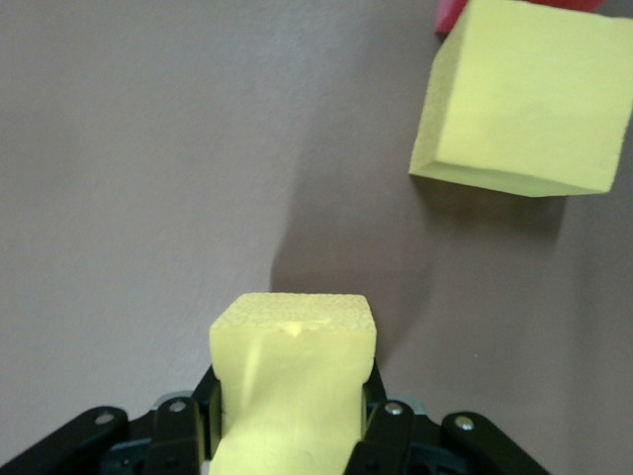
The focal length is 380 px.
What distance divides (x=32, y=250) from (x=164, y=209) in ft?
0.27

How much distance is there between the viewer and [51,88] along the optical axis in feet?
0.68

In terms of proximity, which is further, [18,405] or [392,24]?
[18,405]

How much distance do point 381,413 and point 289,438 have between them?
0.04 meters

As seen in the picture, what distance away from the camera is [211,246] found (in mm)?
207

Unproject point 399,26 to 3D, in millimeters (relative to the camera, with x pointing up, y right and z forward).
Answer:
(107, 40, 189)

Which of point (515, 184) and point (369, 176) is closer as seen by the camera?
point (515, 184)

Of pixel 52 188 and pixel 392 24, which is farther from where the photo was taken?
pixel 52 188

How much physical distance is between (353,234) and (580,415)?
0.500 feet

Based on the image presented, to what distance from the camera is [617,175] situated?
18.7cm

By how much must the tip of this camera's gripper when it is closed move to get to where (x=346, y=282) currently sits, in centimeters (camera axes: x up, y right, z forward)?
(4.1, 2.5, 3.8)

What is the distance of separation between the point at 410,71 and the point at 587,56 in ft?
0.26

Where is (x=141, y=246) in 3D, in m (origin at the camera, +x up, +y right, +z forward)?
(-0.003, -0.098, 0.210)

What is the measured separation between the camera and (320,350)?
0.427 ft

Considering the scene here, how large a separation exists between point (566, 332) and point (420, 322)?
0.07m

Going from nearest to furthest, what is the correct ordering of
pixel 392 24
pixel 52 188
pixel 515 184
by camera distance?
pixel 515 184
pixel 392 24
pixel 52 188

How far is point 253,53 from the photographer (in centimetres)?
19.6

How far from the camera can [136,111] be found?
0.20 meters

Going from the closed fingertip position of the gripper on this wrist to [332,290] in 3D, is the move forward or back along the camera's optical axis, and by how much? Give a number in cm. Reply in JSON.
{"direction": "forward", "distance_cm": 3.9}

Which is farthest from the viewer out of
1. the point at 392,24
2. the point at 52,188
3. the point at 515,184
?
the point at 52,188

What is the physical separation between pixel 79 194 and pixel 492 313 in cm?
23.1

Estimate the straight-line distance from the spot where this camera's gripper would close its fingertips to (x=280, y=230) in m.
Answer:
0.08

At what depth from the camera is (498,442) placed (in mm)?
99

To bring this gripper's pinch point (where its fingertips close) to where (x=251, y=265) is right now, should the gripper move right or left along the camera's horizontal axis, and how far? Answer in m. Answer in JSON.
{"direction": "left", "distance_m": 0.026}

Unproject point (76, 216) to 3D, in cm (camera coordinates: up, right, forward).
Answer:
(1.4, -13.5, 21.2)

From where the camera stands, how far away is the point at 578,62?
134mm

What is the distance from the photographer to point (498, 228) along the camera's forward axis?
0.19 metres
